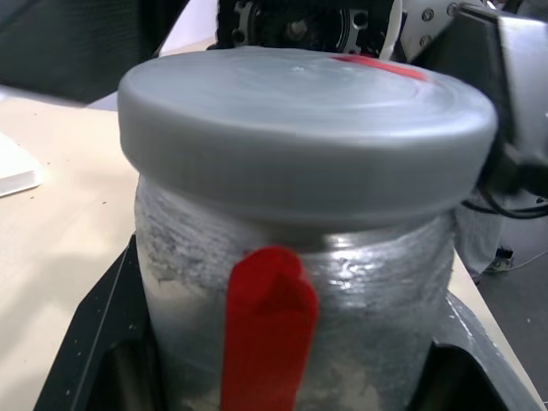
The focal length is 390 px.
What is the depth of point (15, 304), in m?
0.26
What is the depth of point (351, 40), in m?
0.12
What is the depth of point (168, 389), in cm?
6.5
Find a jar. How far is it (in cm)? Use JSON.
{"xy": [338, 161], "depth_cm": 5.2}
